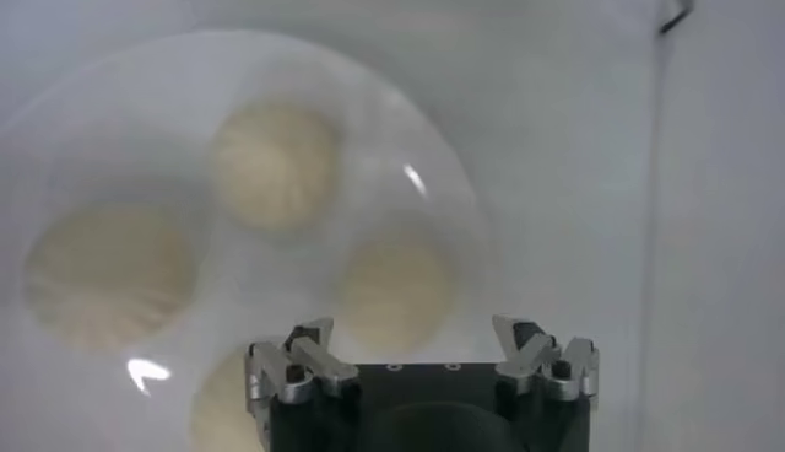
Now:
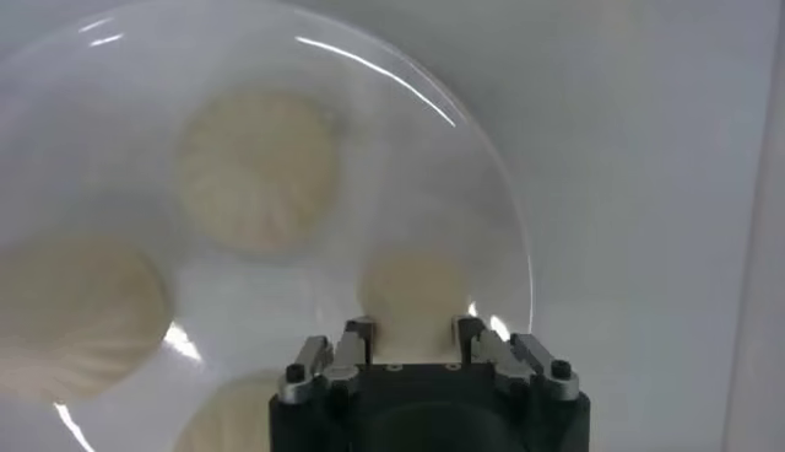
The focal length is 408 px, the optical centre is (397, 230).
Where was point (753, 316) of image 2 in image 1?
[639, 295]
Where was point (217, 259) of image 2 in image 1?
[234, 239]
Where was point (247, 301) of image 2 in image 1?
[257, 274]
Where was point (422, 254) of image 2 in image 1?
[396, 240]
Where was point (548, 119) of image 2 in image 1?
[487, 143]
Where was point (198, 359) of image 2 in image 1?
[212, 324]
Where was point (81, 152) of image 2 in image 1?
[127, 149]
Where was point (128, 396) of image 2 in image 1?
[150, 355]
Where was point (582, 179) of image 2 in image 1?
[512, 188]
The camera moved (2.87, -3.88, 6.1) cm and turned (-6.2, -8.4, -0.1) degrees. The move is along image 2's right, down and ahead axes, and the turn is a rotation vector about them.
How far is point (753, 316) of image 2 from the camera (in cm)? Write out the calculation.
Match in image 1: (639, 295)
Lens distortion: small
With the camera's turn undone = (639, 295) rotated by (6.2, 8.4, 0.1) degrees = (724, 255)
Shift in y = 255 - 316 = -61 px
Pixels from centre = 255 - 230 = 25 px
Depth = (focal length × move down - pixels from centre × move ahead) / shift = (408 × (-3.88) - 25 × 6.1) / (-61) = (-1583.04 - 152.5) / (-61) = -1735.54 / (-61) = 28.5 cm
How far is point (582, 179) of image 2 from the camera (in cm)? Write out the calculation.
Match in image 1: (512, 188)
Lens distortion: small
With the camera's turn undone = (512, 188) rotated by (6.2, 8.4, 0.1) degrees = (583, 139)
Shift in y = 139 - 179 = -40 px
Pixels from centre = 139 - 230 = -91 px
Depth = (focal length × move down - pixels from centre × move ahead) / shift = (408 × (-3.88) - (-91) × 6.1) / (-40) = (-1583.04 - (-555.1)) / (-40) = -1027.94 / (-40) = 25.7 cm
